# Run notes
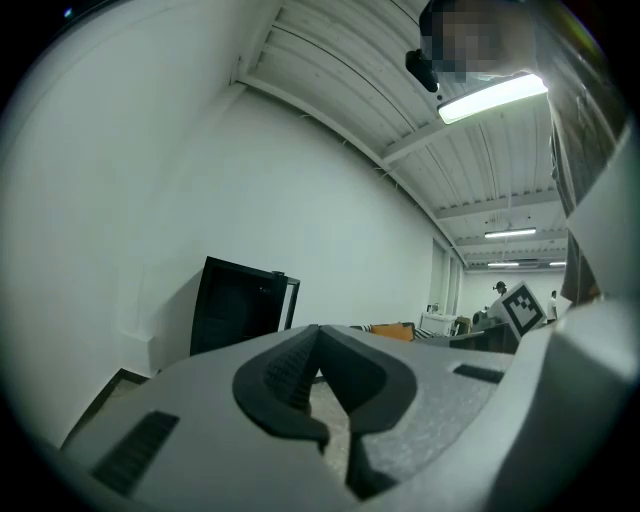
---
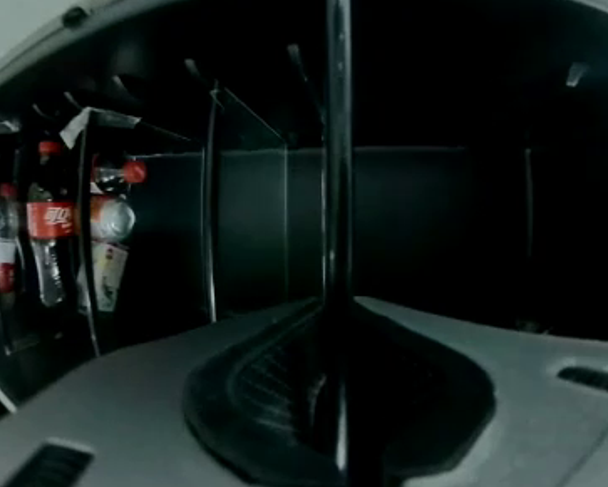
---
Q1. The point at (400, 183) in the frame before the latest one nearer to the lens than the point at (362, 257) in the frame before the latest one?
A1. No.

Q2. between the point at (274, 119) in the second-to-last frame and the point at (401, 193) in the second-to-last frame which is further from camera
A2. The point at (401, 193) in the second-to-last frame.

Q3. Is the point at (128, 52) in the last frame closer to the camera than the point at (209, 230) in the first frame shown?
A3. Yes.

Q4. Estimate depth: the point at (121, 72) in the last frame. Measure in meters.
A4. Approx. 0.13 m.

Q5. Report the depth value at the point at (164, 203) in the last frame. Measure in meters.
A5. Approx. 0.40 m.

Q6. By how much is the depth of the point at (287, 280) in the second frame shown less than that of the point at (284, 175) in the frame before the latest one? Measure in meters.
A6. 0.81 m.

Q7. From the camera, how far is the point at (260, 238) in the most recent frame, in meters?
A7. Approx. 0.39 m.

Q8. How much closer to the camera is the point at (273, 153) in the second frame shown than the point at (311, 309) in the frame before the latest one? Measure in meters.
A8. 0.90 m.

